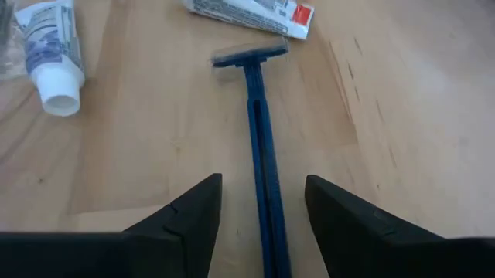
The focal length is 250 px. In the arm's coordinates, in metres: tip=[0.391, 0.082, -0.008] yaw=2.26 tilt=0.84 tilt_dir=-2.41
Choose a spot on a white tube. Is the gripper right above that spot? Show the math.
White tube: at (45, 19)
Where the gripper would land: (269, 184)
Gap right in the image ≈ -0.129 m
Gap up in the image ≈ 0.097 m
Image right, in the arm's axes = (cos(yaw), sin(yaw)) = (cos(2.26), sin(2.26)) = (-0.636, 0.772)
Image up, in the arm's axes = (-sin(yaw), cos(yaw)) = (-0.772, -0.636)
Move = gap right × image right + gap up × image up = -0.129 × (-0.636, 0.772) + 0.097 × (-0.772, -0.636) = (0.007, -0.161) m
Goal = tip + move = (0.391, 0.082) + (0.007, -0.161) = (0.398, -0.079) m
Length of the move = √(0.007² + (-0.161)²) = 0.161 m
Lined up (within 0.02 m)? 0.161 ≥ 0.02, so no
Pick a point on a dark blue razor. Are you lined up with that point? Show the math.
Dark blue razor: at (244, 56)
Where the gripper would land: (269, 184)
Gap right in the image ≈ -0.011 m
Gap up in the image ≈ 0.066 m
Image right, in the arm's axes = (cos(yaw), sin(yaw)) = (cos(2.26), sin(2.26)) = (-0.636, 0.772)
Image up, in the arm's axes = (-sin(yaw), cos(yaw)) = (-0.772, -0.636)
Move = gap right × image right + gap up × image up = -0.011 × (-0.636, 0.772) + 0.066 × (-0.772, -0.636) = (-0.044, -0.050) m
Goal = tip + move = (0.391, 0.082) + (-0.044, -0.050) = (0.347, 0.032) m
Length of the move = √((-0.044)² + (-0.050)²) = 0.067 m
Lined up (within 0.02 m)? 0.067 ≥ 0.02, so no
